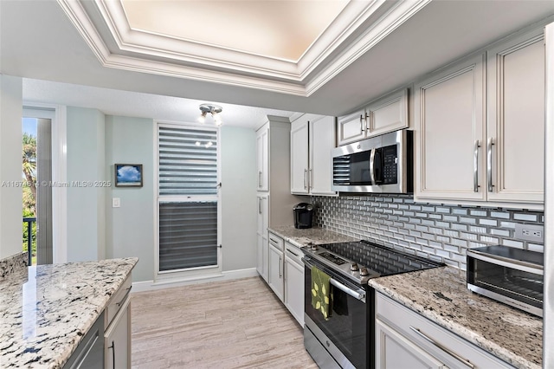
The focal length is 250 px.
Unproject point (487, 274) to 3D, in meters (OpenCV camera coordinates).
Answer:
(1.01, 0.43, 1.18)

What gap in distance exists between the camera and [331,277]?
5.87ft

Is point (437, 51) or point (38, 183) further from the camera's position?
point (38, 183)

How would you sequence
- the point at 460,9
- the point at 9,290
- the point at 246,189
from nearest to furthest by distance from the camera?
the point at 460,9
the point at 9,290
the point at 246,189

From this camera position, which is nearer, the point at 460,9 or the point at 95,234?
the point at 460,9

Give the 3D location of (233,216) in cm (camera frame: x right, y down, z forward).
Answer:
(-70, 52, 395)

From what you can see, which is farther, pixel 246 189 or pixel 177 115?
pixel 246 189

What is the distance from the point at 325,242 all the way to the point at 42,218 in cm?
331

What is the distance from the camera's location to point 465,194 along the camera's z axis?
51.1 inches

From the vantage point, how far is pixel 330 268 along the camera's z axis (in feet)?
6.03

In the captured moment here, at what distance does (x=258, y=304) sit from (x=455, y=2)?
10.5ft

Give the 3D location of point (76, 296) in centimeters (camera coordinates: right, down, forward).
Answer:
(-94, 53, 115)

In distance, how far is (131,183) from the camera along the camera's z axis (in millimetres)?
3416

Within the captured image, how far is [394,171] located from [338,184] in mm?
684

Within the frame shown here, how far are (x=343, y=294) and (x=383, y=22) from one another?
1610 mm

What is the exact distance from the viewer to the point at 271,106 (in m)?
2.24

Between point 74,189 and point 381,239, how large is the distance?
3535mm

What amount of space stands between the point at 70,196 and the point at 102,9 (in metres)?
2.72

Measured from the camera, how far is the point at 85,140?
3.02m

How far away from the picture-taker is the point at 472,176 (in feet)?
4.18

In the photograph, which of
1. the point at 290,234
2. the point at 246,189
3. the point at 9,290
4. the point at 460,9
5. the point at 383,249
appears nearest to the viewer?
the point at 460,9

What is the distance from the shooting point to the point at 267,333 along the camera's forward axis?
2480mm

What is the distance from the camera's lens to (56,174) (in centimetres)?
295
